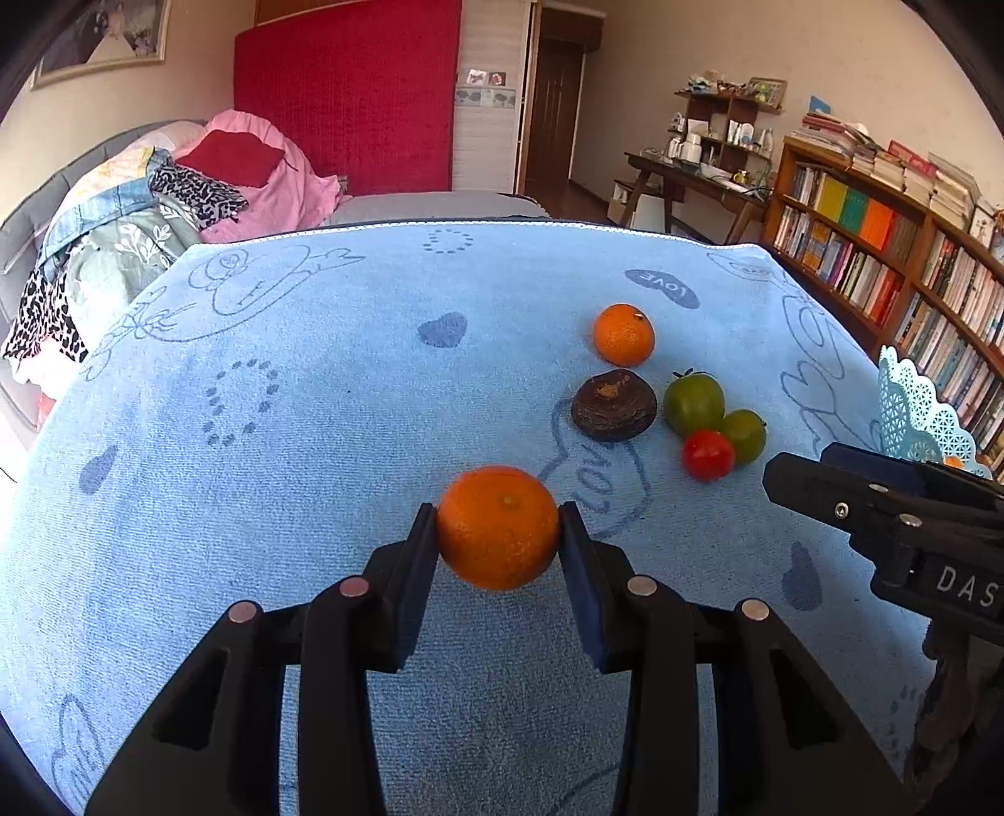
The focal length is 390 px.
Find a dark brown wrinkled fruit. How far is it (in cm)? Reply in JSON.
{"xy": [615, 406], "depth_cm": 17.9}
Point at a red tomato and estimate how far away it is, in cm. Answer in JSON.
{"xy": [709, 454], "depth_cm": 16.4}
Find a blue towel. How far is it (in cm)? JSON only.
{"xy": [263, 426], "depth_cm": 17.0}
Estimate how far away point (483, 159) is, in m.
2.72
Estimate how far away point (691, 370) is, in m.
0.24
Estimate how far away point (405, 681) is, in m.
0.10
